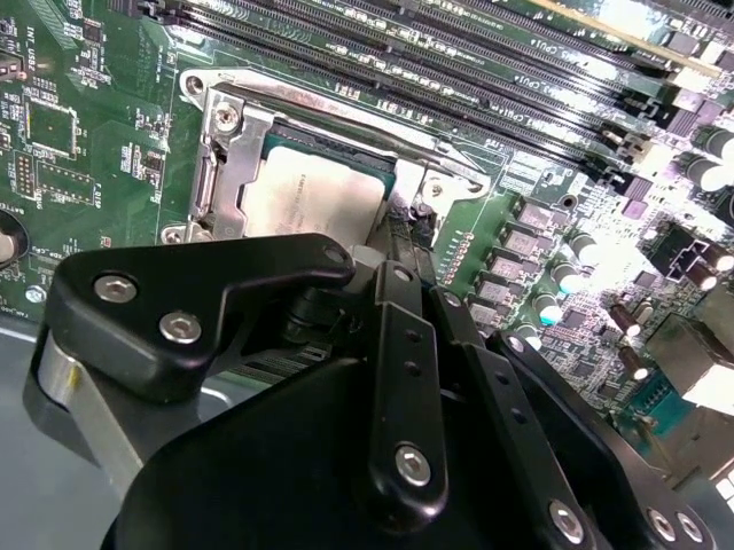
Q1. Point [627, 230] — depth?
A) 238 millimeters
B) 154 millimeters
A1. B)

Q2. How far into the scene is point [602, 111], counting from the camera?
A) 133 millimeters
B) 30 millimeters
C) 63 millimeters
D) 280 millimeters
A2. A)

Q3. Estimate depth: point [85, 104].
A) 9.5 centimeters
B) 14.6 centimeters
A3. B)

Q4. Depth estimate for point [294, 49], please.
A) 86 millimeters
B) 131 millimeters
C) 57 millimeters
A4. B)

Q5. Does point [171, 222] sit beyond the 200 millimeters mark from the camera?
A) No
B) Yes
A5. A)

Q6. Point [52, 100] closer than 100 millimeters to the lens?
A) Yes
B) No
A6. B)

